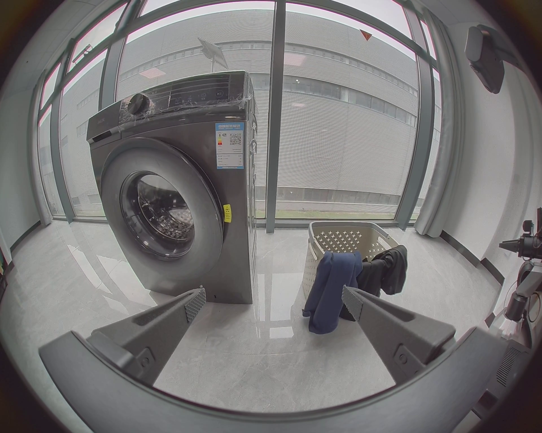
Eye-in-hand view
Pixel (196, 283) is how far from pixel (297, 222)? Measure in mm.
about 949 mm

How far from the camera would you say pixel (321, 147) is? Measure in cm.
about 106 cm

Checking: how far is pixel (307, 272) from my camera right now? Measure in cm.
about 65 cm

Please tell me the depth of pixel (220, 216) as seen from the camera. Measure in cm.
about 36 cm

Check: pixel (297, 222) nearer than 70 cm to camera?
no

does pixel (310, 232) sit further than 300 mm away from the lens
yes

